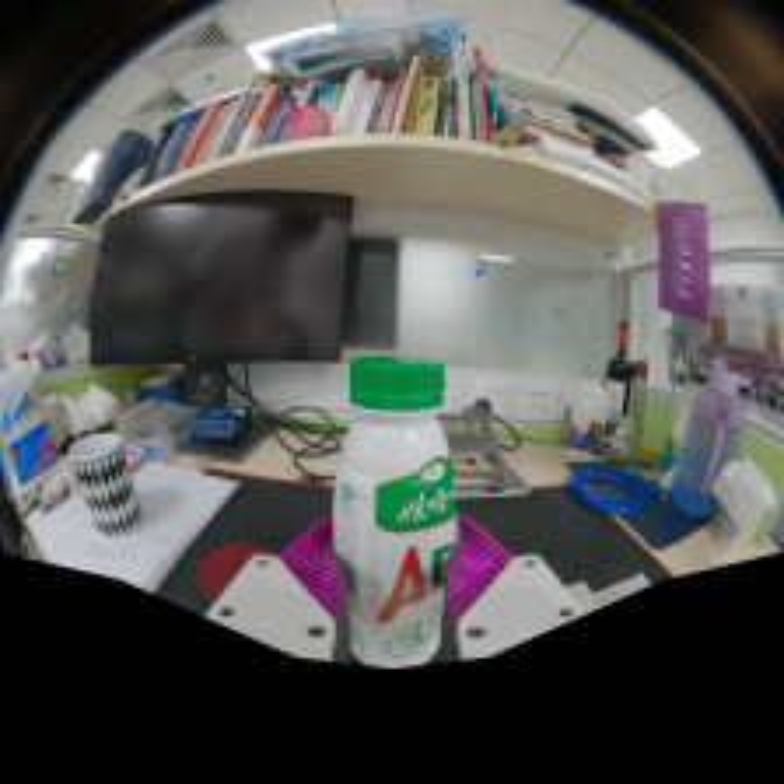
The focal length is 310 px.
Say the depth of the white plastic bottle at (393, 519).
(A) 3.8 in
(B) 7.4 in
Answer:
(A) 3.8 in
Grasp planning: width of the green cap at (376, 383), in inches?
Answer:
0.7 in
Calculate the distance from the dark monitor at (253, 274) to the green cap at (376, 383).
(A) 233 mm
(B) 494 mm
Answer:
(B) 494 mm
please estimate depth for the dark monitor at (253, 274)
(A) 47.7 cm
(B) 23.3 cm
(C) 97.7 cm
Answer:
(A) 47.7 cm
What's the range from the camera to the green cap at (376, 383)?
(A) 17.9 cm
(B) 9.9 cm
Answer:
(B) 9.9 cm
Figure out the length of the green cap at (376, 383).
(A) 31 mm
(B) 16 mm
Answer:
(A) 31 mm
